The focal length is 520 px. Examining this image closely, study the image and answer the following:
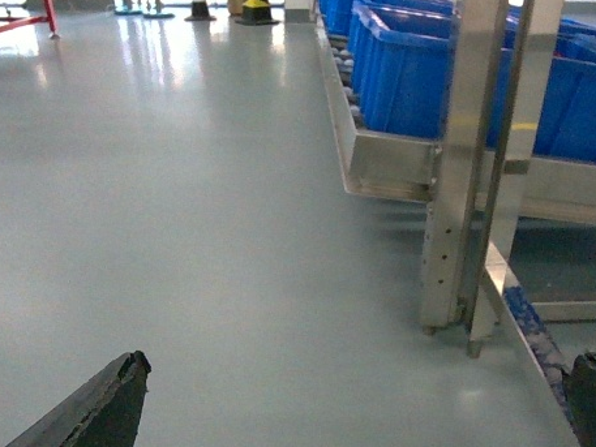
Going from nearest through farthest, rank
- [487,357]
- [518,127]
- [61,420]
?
1. [61,420]
2. [518,127]
3. [487,357]

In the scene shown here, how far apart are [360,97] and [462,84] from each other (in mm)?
259

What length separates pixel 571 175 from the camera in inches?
33.63

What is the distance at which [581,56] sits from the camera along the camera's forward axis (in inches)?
42.07

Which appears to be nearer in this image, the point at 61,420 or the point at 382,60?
the point at 61,420

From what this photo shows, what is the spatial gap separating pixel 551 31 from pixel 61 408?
0.724 meters

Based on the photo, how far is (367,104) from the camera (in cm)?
89.8

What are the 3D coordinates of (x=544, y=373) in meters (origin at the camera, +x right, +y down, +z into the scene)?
(0.283, 0.173, 0.586)

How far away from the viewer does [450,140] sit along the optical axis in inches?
30.32

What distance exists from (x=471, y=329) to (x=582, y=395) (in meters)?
0.837

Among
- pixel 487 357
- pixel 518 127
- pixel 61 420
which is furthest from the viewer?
pixel 487 357

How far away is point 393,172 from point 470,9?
264 mm

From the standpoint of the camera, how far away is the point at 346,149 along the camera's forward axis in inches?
35.49

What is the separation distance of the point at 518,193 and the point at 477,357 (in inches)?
12.58

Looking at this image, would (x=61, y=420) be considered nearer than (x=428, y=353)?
Yes

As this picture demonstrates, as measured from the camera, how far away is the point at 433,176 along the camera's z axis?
82.8 cm

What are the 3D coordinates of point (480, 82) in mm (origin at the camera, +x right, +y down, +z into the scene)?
(253, -195, 729)

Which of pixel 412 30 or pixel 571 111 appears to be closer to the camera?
pixel 571 111

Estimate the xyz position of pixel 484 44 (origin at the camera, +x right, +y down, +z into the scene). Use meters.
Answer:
(0.250, -0.240, 0.706)

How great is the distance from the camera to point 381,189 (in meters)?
0.881

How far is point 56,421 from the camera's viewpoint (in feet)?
0.260

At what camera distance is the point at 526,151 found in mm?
722

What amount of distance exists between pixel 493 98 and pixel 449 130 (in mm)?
77
